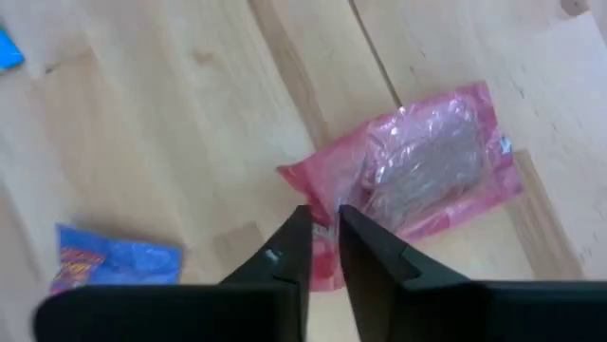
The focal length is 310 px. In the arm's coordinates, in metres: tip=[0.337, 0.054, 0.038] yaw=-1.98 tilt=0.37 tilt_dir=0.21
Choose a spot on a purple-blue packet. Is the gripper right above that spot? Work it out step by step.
Purple-blue packet: pixel (101, 260)
Spot straight below the gripper: (344, 202)
Error right in the image ≈ -0.125 m
Error up in the image ≈ -0.033 m
Image right, in the arm's axes = (cos(yaw), sin(yaw)) = (cos(-1.98), sin(-1.98)) = (-0.398, -0.917)
Image up, in the arm's axes = (-sin(yaw), cos(yaw)) = (0.917, -0.398)
Move = error right * image right + error up * image up = -0.125 * (-0.398, -0.917) + (-0.033) * (0.917, -0.398) = (0.019, 0.128) m
Target = tip + move = (0.337, 0.054) + (0.019, 0.128) = (0.356, 0.182) m
Length of the move = sqrt(0.019^2 + 0.128^2) = 0.129 m
Lined up (within 0.02 m)? 0.129 >= 0.02, so no
